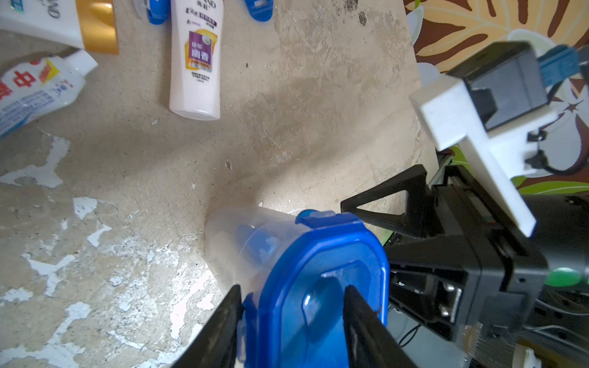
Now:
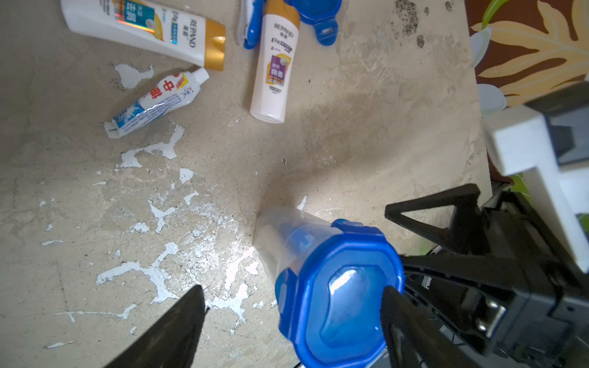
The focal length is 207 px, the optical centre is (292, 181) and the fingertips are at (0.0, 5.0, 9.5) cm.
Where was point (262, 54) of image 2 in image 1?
[176, 30]
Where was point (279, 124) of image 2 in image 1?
[215, 121]
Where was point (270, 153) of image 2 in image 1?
[208, 158]
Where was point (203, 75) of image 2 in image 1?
[86, 62]
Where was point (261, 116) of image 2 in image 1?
[186, 113]
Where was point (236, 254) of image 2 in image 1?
[182, 292]
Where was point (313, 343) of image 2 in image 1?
out of view
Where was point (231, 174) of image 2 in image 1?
[157, 193]
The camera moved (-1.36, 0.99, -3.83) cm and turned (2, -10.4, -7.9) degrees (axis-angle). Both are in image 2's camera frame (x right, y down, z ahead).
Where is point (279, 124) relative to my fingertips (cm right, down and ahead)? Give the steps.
Match in image 1: (215, 121)
Lens distortion: small
With the camera's turn undone = (215, 121) rotated by (-2, 10.4, 7.9) degrees = (264, 124)
Shift in x = 264 − 279 = -15 px
Pixels from centre = 264 − 292 = -28 px
Depth = (focal length × move right − pixels from centre × move ahead) / shift = (207 × (-1.36) − (-28) × (-3.83)) / (-15) = (-281.52 − 107.24) / (-15) = -388.76 / (-15) = 25.9 cm
Right of the camera ≈ -1.7 cm
Down from the camera ≈ -6.7 cm
From the fingertips = (right, down, depth) − fingertips = (-1.7, -6.7, 25.9) − (0.0, 5.0, 9.5) = (-1.7, -11.7, 16.4) cm
Between the fingers? no
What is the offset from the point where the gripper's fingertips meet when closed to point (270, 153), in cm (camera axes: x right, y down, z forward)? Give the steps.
Match in image 1: (208, 158)
Lens distortion: small
With the camera's turn undone = (208, 158) rotated by (-2, 10.4, 7.9) degrees = (252, 158)
Shift in x = 252 − 270 = -18 px
Pixels from centre = 252 − 292 = -40 px
Depth = (focal length × move right − pixels from centre × move ahead) / shift = (207 × (-1.36) − (-40) × (-3.83)) / (-18) = (-281.52 − 153.2) / (-18) = -434.72 / (-18) = 24.2 cm
Right of the camera ≈ -2.7 cm
Down from the camera ≈ -3.1 cm
From the fingertips = (right, down, depth) − fingertips = (-2.7, -3.1, 24.2) − (0.0, 5.0, 9.5) = (-2.7, -8.1, 14.7) cm
Between the fingers? no
